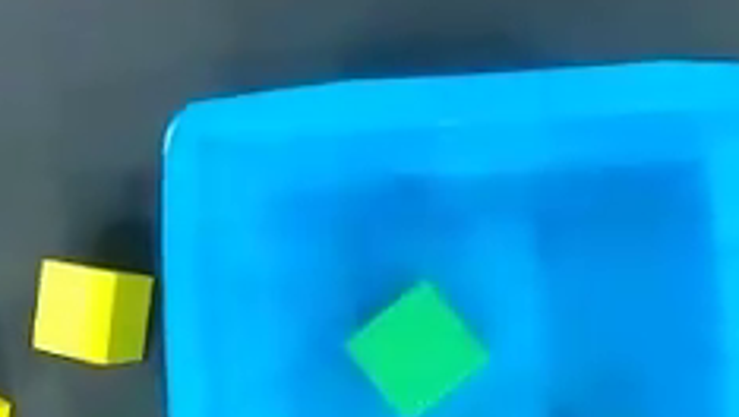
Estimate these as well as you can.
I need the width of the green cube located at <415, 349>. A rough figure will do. 3 cm
